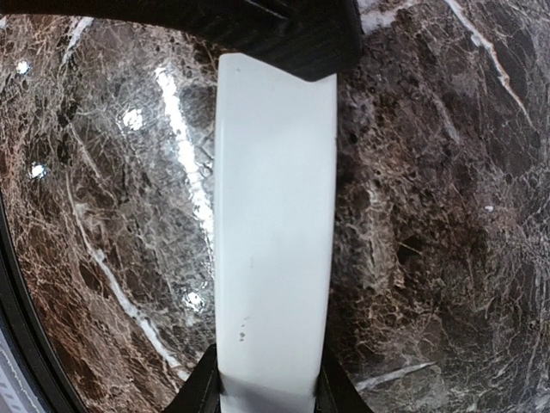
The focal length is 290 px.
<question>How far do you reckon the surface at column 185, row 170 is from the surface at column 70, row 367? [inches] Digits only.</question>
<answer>5.1</answer>
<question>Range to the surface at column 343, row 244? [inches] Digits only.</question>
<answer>3.6</answer>
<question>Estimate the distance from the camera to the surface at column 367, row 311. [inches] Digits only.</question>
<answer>3.6</answer>
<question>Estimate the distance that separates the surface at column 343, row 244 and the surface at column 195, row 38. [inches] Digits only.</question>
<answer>3.4</answer>
